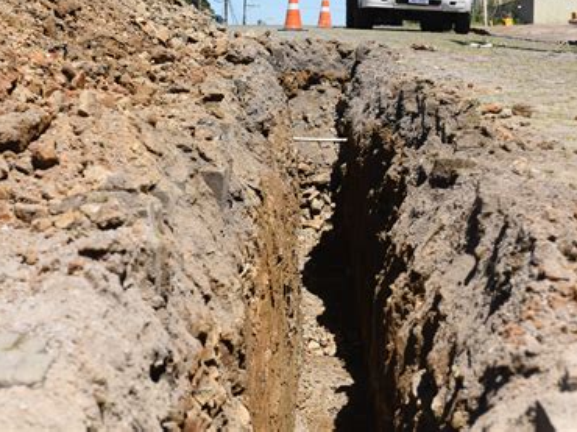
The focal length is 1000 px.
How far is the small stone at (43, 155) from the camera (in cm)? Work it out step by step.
Endpoints: (45, 140), (45, 169)
True span: about 13.9 cm
Span in the image = 169 - 140 = 29 px
Distance = focal length * true span / span in the image = 1000 * 13.9 / 29 = 479.3 cm
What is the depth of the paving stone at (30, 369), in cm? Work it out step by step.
Endpoints: (14, 382), (52, 358)
True span: about 14.4 cm
Span in the image = sqrt((52 - 14)^2 + (382 - 358)^2) = 45 px
Distance = focal length * true span / span in the image = 1000 * 14.4 / 45 = 320.0 cm
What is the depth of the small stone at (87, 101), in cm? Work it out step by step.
Endpoints: (87, 89), (87, 116)
True span: about 15.5 cm
Span in the image = 116 - 89 = 27 px
Distance = focal length * true span / span in the image = 1000 * 15.5 / 27 = 574.1 cm
